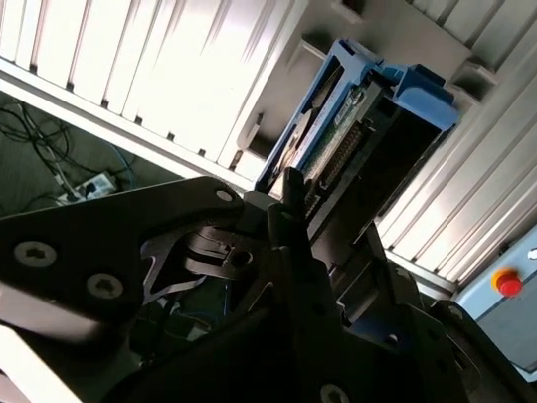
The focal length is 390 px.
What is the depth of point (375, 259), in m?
0.128
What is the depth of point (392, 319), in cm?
10.5
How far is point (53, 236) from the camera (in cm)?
7.4
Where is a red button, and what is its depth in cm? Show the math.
Pixel: (508, 284)
Edge pixels: (497, 291), (517, 271)
Apparent size = sqrt((517 - 497)^2 + (291 - 271)^2) = 28 px
Actual size: about 3.8 cm
Distance from the camera = focal length * actual size / apparent size = 390 * 3.8 / 28 = 52.9 cm
